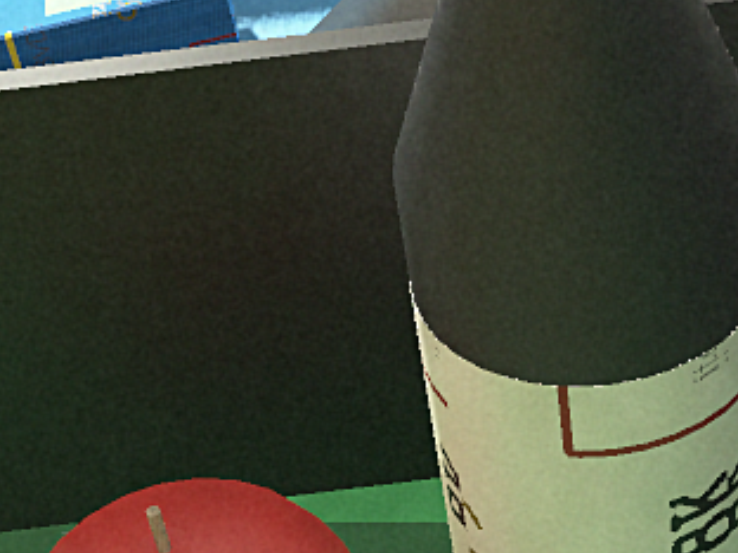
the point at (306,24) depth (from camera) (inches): 23.4
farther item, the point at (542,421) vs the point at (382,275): point at (382,275)
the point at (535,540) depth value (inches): 13.3
